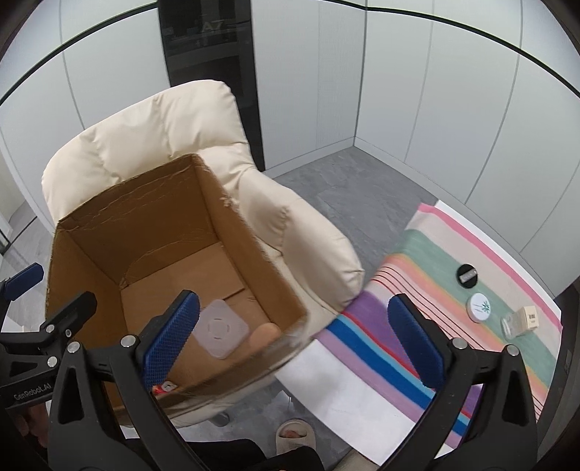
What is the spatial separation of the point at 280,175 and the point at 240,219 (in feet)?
3.77

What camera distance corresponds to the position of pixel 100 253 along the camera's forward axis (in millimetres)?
308

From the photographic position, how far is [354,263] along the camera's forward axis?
32.3 centimetres

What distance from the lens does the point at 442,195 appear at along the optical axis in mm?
1125

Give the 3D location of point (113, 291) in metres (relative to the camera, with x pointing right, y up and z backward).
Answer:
(-0.358, -0.117, -0.345)

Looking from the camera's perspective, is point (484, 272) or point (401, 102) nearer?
point (484, 272)

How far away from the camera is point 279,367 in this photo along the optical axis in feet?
0.92

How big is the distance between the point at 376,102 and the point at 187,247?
1.37m

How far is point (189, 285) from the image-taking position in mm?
400

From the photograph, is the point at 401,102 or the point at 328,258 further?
the point at 401,102

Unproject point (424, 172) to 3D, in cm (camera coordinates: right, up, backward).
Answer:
(81.7, 38.0, -116.3)

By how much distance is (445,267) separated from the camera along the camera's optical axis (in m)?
0.36

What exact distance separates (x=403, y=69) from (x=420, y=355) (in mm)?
1383

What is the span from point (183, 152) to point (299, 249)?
0.34 meters

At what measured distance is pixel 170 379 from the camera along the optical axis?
11.02 inches

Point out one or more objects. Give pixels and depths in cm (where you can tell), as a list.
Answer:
- white round tin (482, 307)
- cream padded chair (144, 144): 39.2 cm
- black round disc (467, 274): 33.4 cm
- striped cloth (418, 290): 34.0 cm
- small cream box (528, 319)

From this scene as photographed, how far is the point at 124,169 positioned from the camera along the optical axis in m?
0.39

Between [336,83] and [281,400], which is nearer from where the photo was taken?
[281,400]
